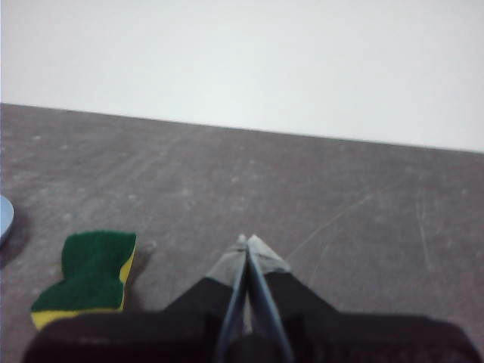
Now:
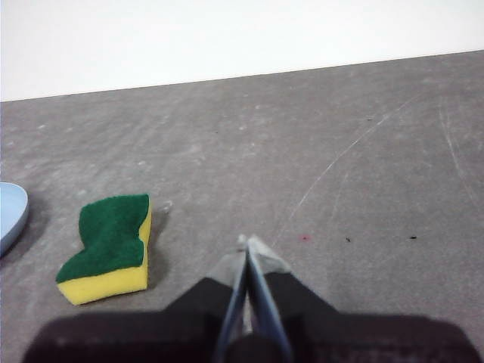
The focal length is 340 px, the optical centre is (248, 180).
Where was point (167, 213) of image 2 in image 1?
[149, 254]
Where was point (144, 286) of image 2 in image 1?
hidden
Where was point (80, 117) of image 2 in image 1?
[77, 136]
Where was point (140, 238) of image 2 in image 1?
[120, 278]
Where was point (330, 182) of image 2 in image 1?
[311, 252]
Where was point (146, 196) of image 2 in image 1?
[134, 236]
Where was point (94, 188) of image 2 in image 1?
[81, 214]
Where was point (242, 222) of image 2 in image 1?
hidden
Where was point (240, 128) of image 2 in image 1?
[233, 180]
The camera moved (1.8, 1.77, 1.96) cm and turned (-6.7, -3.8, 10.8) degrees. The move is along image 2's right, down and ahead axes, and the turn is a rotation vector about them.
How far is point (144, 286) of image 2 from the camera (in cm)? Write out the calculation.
Same point in image 1: hidden, so can't triangulate
Depth ≈ 27.8 cm
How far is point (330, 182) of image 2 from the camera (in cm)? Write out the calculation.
Same point in image 1: (311, 252)
Lens distortion: small
With the camera's turn undone = (311, 252) rotated by (6.7, 3.8, -10.8) degrees = (342, 197)
Disparity in y = 197 - 182 = 15 px
Pixels from centre = 197 - 180 = 17 px
Depth = (focal length × move down - pixels from centre × move ahead) / disparity = (340 × 1.77 - 17 × 1.96) / 15 = (601.8 - 33.32) / 15 = 568.48 / 15 = 37.9 cm
